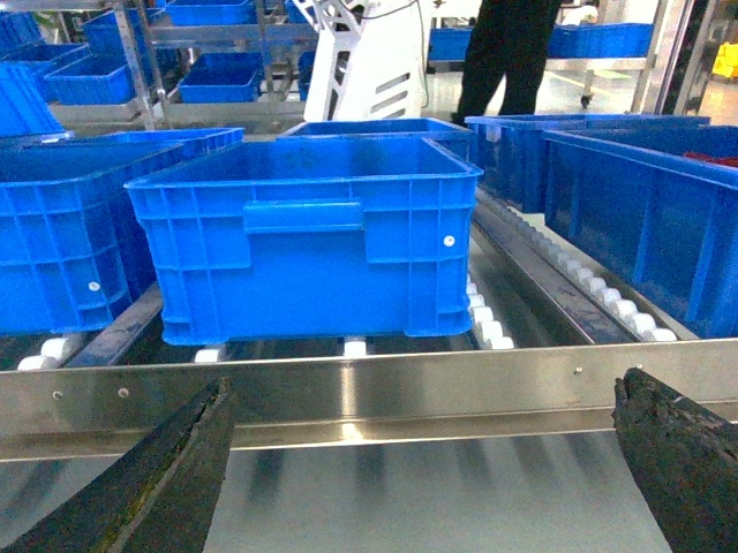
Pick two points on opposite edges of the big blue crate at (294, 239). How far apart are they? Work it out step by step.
Actual size ≈ 29.6 cm
Edge pixels: (150, 245), (468, 233)
Size in pixels = sqrt((468 - 150)^2 + (245 - 233)^2) = 318 px
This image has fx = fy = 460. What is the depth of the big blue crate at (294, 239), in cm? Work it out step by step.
Distance from the camera = focal length * actual size / size in pixels = 460 * 29.6 / 318 = 42.8 cm
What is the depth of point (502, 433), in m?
0.456
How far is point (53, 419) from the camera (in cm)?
42.4
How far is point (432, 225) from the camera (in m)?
0.423
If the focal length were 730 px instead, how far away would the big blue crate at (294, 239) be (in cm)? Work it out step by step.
Distance from the camera = focal length * actual size / size in pixels = 730 * 29.6 / 318 = 67.9 cm
